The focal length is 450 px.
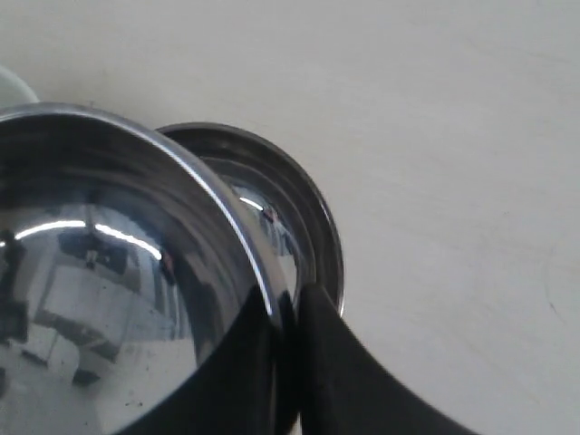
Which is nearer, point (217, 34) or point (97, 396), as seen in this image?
point (97, 396)

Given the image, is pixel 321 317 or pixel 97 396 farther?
pixel 97 396

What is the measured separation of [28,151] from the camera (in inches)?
5.38

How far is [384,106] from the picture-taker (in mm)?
257

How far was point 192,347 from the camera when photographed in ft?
0.46

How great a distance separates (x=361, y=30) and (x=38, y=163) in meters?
0.19

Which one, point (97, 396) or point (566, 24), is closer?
point (97, 396)

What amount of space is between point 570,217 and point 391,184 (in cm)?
9.1

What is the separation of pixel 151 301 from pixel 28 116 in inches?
2.55

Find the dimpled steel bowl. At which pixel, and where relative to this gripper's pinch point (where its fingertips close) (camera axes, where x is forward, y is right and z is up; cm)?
(101,273), offset (2.3, -5.9, 0.8)

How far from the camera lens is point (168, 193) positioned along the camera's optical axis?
0.454ft

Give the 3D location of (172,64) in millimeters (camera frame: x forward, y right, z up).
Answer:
(284, -74, 85)

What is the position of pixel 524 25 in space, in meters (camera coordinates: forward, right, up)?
(0.247, 0.129, 0.095)

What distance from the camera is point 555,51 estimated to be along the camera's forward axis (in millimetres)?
242

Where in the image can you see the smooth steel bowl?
[304,213]

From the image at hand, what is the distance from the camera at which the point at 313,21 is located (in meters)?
0.27

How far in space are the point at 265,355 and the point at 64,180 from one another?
3.85 inches

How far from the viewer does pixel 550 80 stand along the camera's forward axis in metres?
0.24

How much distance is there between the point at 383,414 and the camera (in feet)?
0.21
